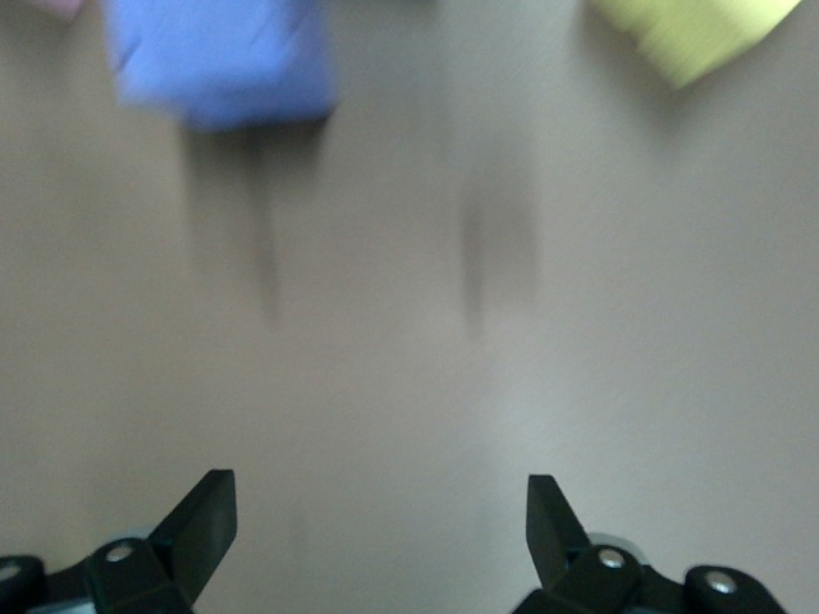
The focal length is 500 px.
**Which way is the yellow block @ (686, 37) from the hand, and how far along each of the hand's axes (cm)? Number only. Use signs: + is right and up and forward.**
11.1, 16.2, 3.2

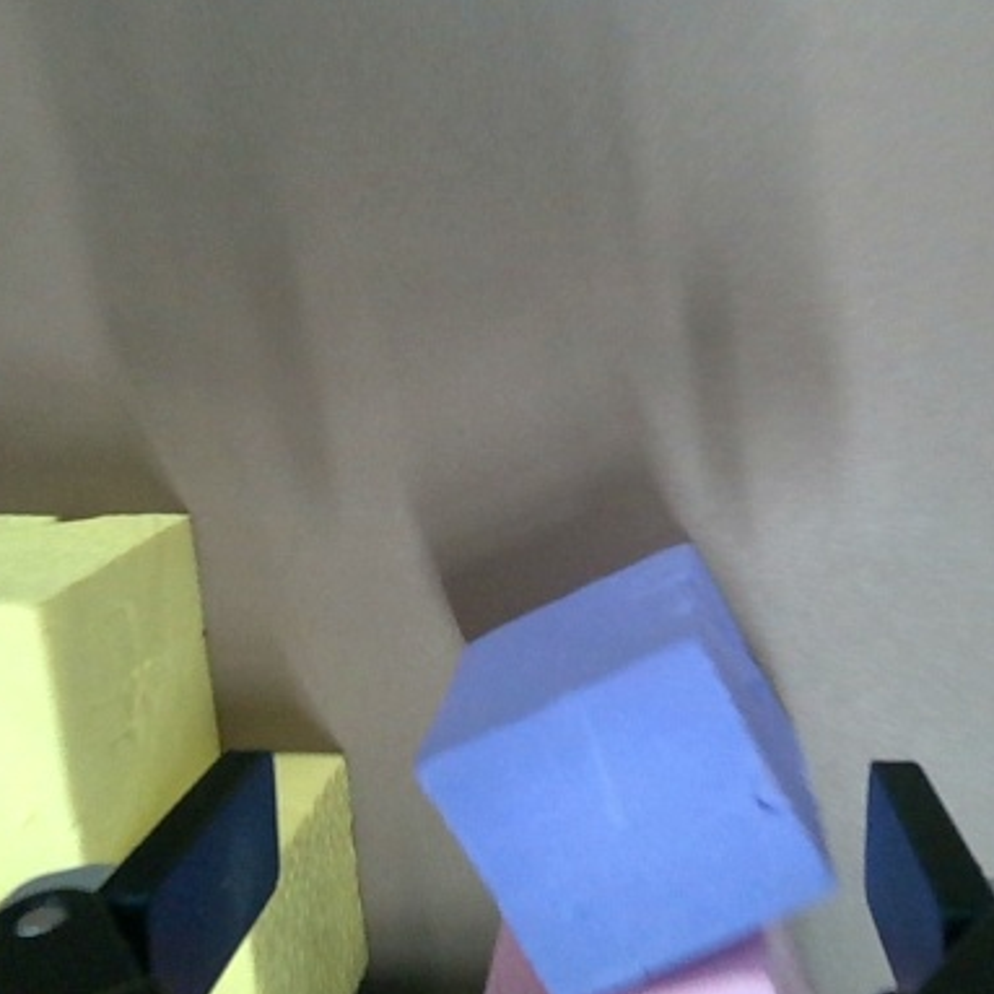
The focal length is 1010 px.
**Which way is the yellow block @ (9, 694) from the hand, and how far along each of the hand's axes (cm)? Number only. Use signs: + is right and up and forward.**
-10.5, 1.2, 2.1

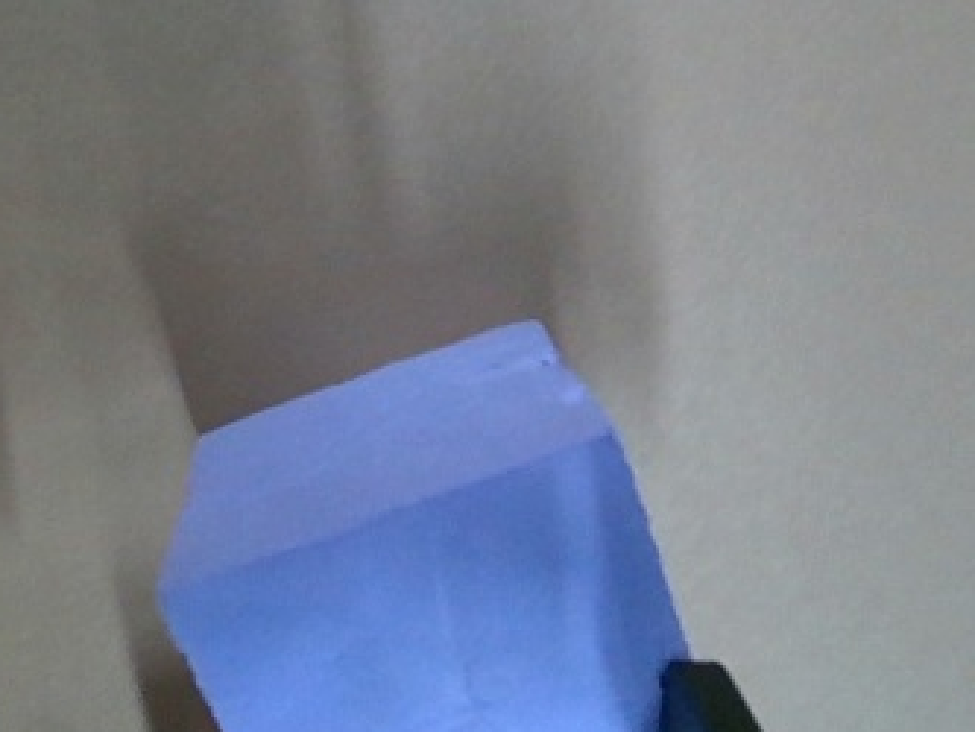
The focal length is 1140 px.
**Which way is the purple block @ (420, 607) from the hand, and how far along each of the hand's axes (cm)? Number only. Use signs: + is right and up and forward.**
1.3, 2.6, -2.5

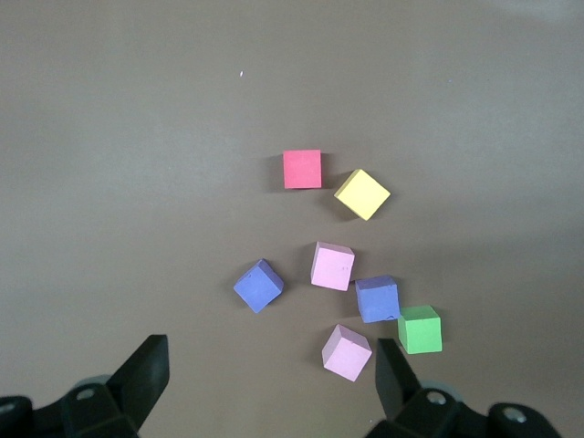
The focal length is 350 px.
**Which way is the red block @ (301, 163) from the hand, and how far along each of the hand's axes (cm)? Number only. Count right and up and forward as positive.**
2.0, 12.1, 41.3

